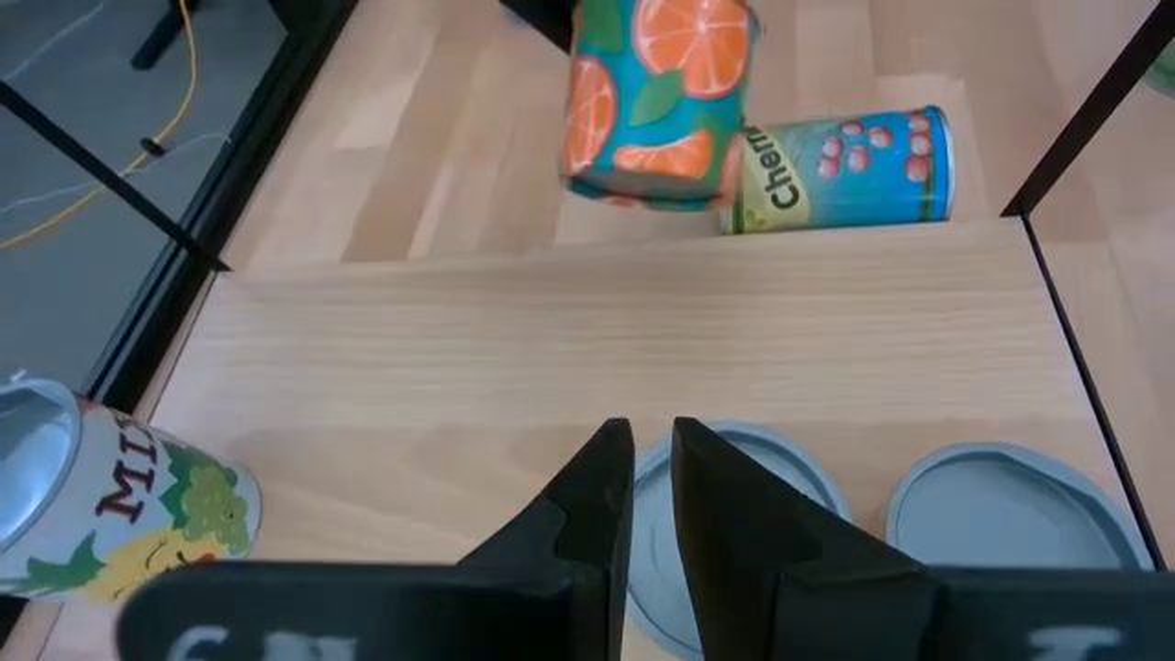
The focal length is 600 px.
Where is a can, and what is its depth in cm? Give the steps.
Location: (850, 171)
Opposite edges: (832, 120), (839, 225)
Size in the image = √((839 − 832)² + (225 − 120)²) = 105 px
Actual size ≈ 4.8 cm
Depth = focal length × actual size / size in the image = 600 × 4.8 / 105 = 27.4 cm
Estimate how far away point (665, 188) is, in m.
0.193
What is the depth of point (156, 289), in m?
0.378
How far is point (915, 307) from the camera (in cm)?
23.9
